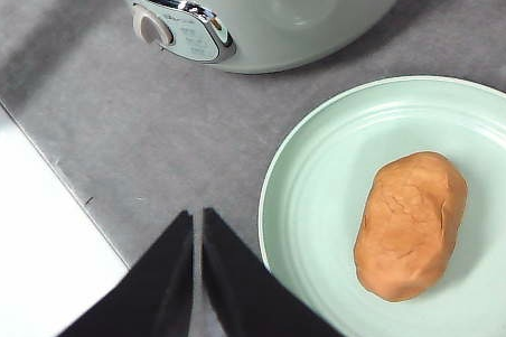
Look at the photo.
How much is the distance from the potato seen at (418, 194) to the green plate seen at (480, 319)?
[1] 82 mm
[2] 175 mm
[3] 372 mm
[1] 82 mm
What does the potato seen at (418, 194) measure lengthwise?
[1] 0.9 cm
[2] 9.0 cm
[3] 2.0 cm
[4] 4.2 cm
[2] 9.0 cm
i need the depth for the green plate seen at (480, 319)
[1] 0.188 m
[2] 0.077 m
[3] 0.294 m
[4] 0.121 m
[3] 0.294 m
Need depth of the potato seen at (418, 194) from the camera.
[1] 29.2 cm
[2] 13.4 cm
[1] 29.2 cm
